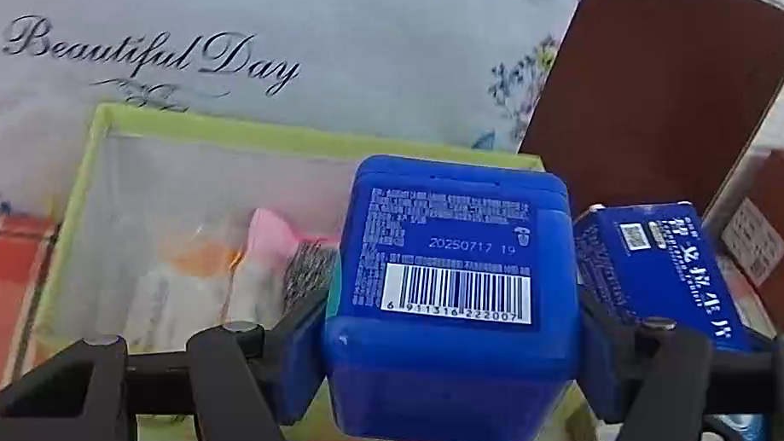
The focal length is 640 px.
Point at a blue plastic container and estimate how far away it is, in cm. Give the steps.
Position in the image: (455, 315)
Edge pixels: (332, 292), (579, 316)
Span in pixels = √((579 − 332)² + (316 − 292)²) = 248 px
Physical span ≈ 4.8 cm
Distance = focal length × physical span ÷ span in pixels = 640 × 4.8 ÷ 248 = 12.4 cm
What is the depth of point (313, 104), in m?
0.362
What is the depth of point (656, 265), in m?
0.208
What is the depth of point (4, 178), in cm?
33.6
